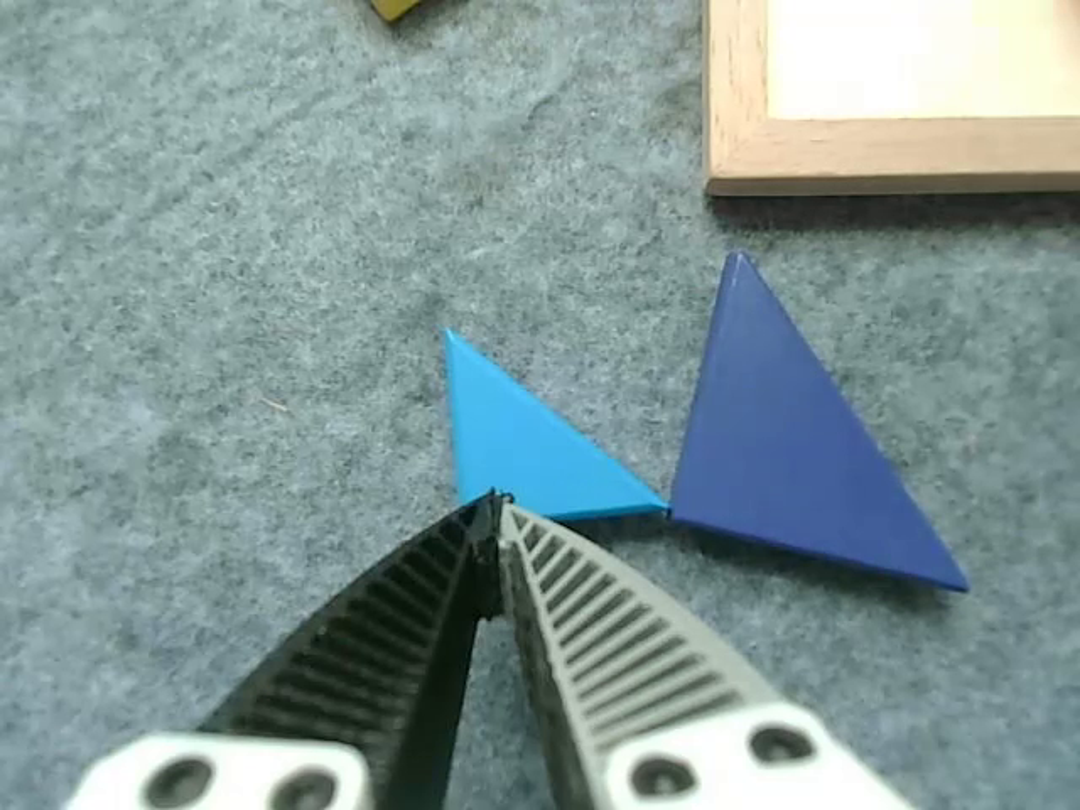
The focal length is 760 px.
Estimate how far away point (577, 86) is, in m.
0.139
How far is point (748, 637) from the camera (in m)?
0.130
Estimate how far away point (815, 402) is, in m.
0.122
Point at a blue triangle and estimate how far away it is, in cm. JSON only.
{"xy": [782, 468], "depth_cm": 12.2}
